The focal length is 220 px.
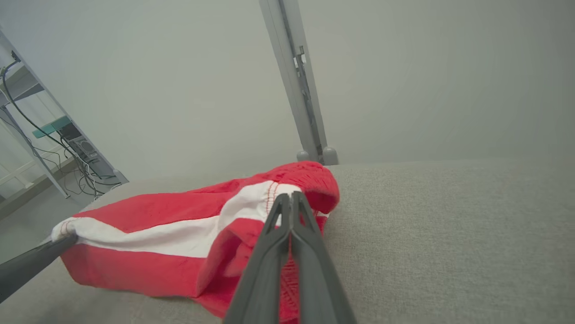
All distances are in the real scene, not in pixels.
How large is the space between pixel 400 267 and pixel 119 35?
0.80 meters

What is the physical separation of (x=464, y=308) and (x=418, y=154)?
464 millimetres

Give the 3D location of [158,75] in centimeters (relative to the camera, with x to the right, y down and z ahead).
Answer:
(-36.1, -29.5, 61.4)

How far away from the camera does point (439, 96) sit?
1.436 ft

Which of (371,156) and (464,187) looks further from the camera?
(371,156)

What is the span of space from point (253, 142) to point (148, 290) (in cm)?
51.5

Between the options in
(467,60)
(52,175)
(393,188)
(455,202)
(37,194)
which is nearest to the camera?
(455,202)

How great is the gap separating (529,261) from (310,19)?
48.2cm

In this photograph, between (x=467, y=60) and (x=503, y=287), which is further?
(x=467, y=60)

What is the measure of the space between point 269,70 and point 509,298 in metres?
0.53

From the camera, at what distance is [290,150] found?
0.64m

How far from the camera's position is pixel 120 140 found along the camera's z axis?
87.6 cm

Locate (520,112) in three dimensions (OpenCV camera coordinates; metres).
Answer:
(0.447, -0.131, 0.405)

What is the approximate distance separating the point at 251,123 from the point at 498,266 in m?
0.57

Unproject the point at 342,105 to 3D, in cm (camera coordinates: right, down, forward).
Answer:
(12.9, -17.6, 51.7)

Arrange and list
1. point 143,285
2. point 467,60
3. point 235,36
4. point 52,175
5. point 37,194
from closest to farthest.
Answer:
point 143,285
point 467,60
point 235,36
point 52,175
point 37,194

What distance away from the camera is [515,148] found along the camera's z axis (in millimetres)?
449

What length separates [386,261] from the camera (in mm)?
184

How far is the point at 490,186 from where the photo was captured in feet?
0.73

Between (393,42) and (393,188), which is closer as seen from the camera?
(393,188)

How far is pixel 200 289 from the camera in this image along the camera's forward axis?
0.544ft

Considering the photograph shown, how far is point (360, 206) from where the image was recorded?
24.5 centimetres

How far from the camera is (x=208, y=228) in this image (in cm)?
18.1
